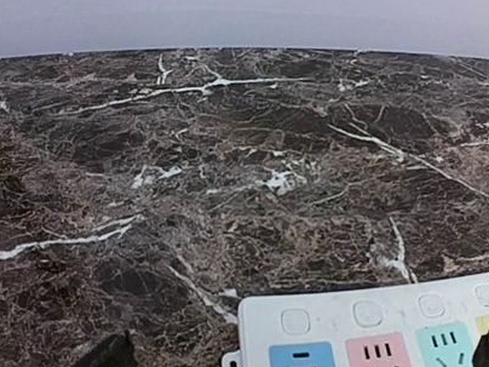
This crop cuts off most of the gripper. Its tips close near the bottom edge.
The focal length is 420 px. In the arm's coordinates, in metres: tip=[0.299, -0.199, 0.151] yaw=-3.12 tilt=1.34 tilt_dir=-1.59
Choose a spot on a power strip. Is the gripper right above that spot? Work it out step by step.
Power strip: pixel (356, 357)
Going straight down, the gripper lands: below the picture
Offset right in the picture ≈ 0.041 m
Offset up in the picture ≈ 0.049 m
Picture right, in the arm's axes = (cos(yaw), sin(yaw)) = (cos(-3.12), sin(-3.12)) = (-1.000, -0.022)
Picture up, in the arm's axes = (-sin(yaw), cos(yaw)) = (0.022, -1.000)
Move = offset right × picture right + offset up × picture up = 0.041 × (-1.000, -0.022) + 0.049 × (0.022, -1.000) = (-0.040, -0.050) m
Goal = tip + move = (0.299, -0.199) + (-0.040, -0.050) = (0.259, -0.249) m
Length of the move = √((-0.040)² + (-0.050)²) = 0.064 m
Lined up (within 0.02 m)? 0.064 ≥ 0.02, so no
